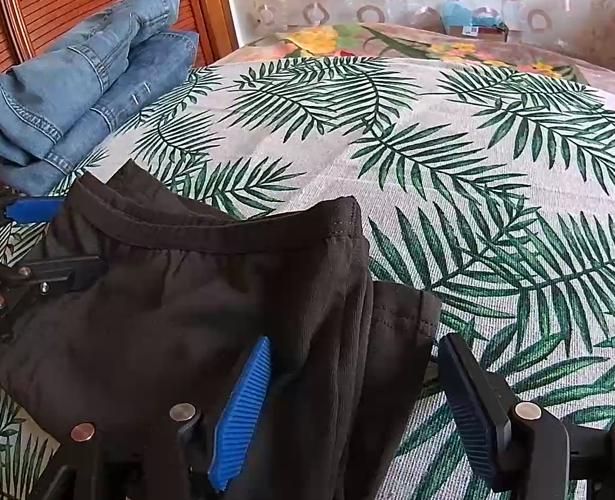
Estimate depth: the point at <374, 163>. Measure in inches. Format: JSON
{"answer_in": 8.0}

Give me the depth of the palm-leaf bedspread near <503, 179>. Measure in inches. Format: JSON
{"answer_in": 7.0}

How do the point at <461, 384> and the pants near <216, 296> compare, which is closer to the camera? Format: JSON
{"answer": "point at <461, 384>"}

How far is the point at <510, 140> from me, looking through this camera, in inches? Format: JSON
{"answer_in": 7.9}

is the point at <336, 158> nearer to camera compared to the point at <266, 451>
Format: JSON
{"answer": false}

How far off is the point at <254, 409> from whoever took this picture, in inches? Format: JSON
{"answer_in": 3.7}

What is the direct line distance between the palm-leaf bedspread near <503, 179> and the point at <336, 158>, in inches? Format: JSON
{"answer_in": 3.8}

